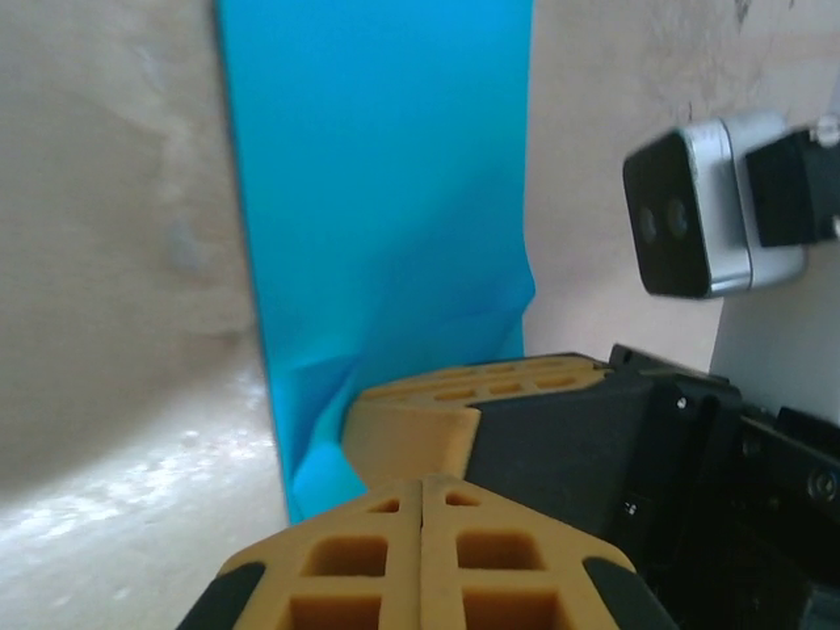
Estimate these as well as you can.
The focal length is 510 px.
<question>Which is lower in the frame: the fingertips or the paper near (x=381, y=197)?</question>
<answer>The fingertips.</answer>
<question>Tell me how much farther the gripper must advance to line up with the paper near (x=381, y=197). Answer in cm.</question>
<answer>5.5cm.</answer>
